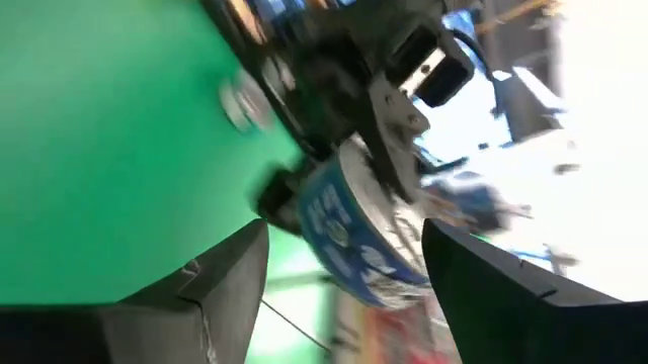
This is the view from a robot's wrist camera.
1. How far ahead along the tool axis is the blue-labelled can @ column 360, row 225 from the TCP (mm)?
22 millimeters
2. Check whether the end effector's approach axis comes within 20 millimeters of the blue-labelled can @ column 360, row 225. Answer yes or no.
yes
